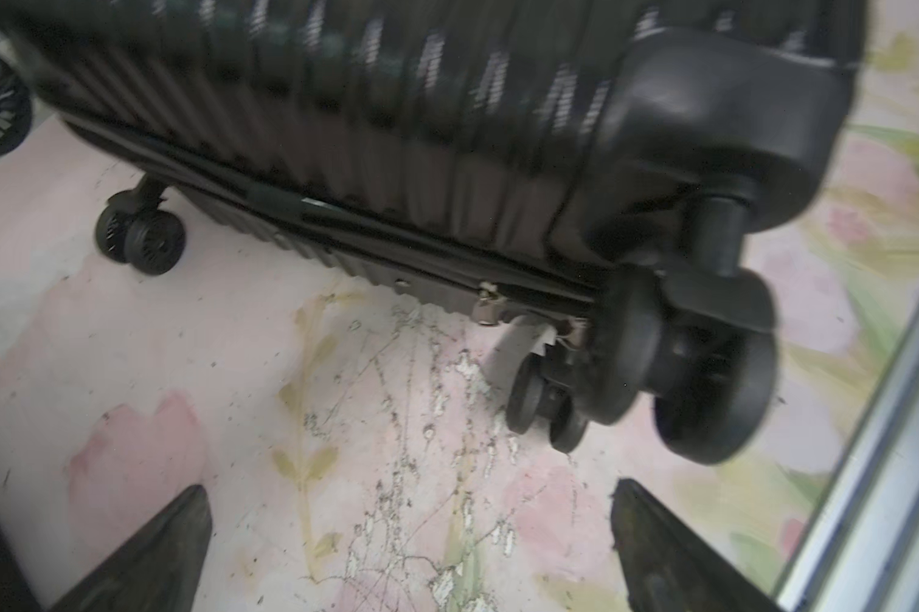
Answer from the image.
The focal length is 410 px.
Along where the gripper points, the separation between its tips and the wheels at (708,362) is 2.7 cm.
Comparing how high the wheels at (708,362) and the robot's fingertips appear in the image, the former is higher.
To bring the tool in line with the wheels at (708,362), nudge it right.
